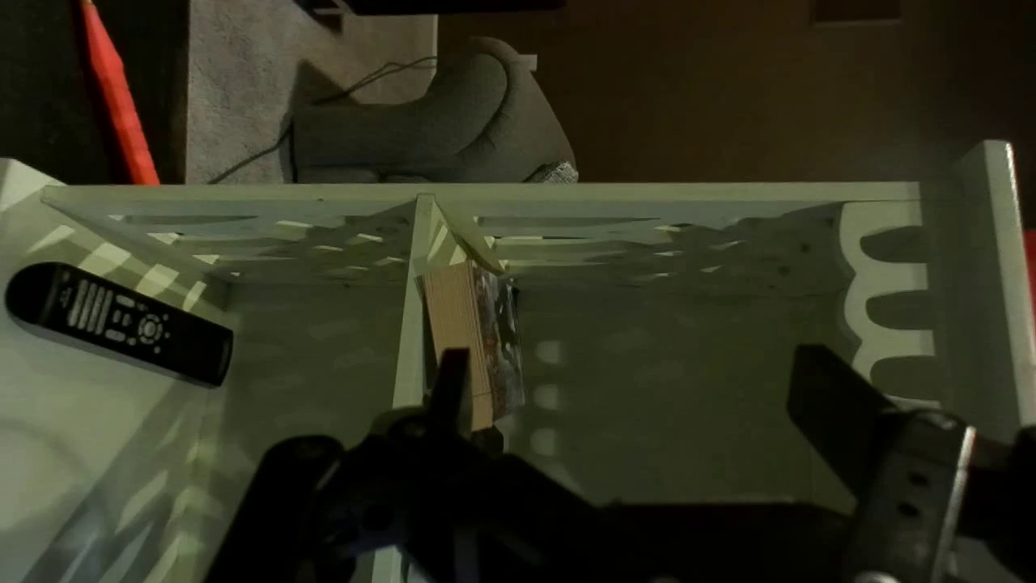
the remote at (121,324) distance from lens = 0.494 m
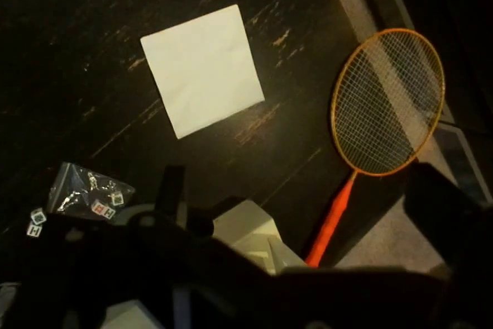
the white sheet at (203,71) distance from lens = 0.662 m
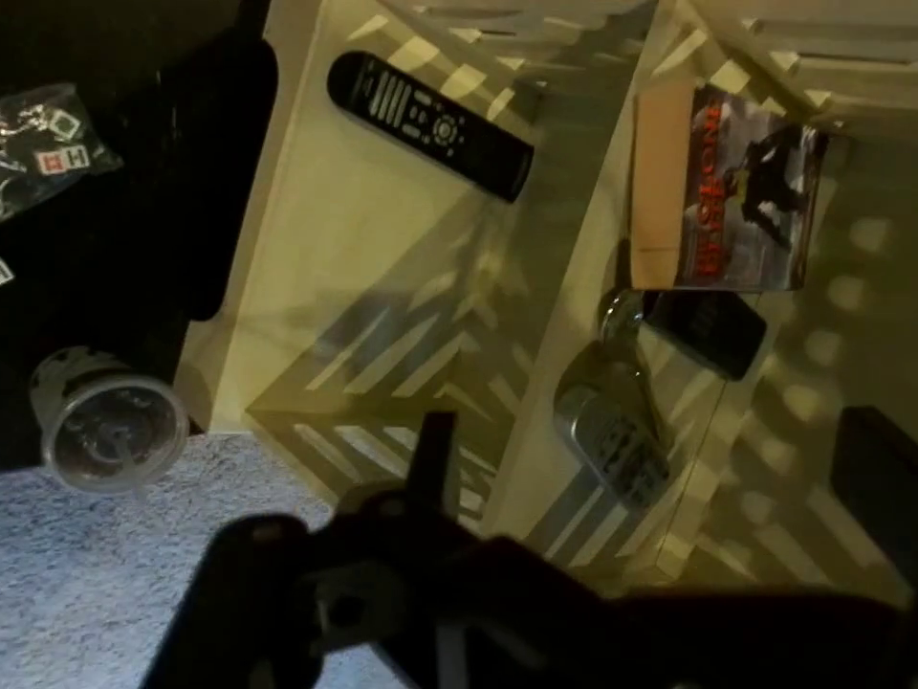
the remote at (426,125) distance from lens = 0.622 m
